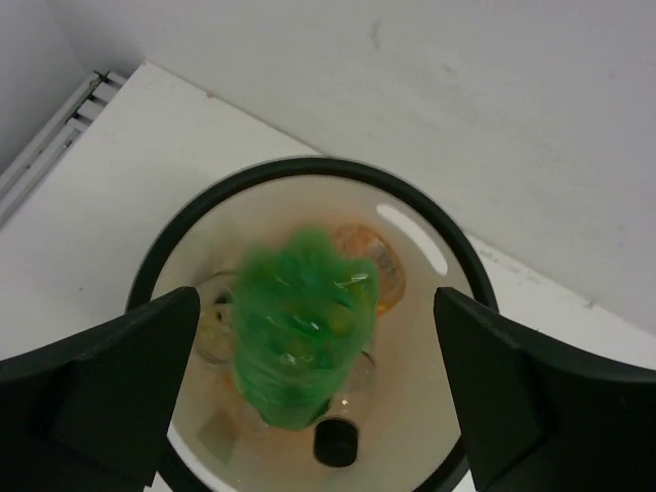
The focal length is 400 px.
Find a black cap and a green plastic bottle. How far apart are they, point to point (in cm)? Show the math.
Black cap: pixel (336, 443), depth ≈ 21.3 cm
Green plastic bottle: pixel (302, 328), depth ≈ 21.4 cm
Offset across the image ≈ 6.4 cm
Depth offset = 21.4 - 21.3 = 0.1 cm
Distance = √(offset across the image² + depth offset²) = √(6.4² + 0.1²) = 6.4 cm
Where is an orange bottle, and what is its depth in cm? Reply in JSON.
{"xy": [376, 268], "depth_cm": 25.4}
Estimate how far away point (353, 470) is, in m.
0.21
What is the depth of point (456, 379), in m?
0.12
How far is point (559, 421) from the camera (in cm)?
6.8
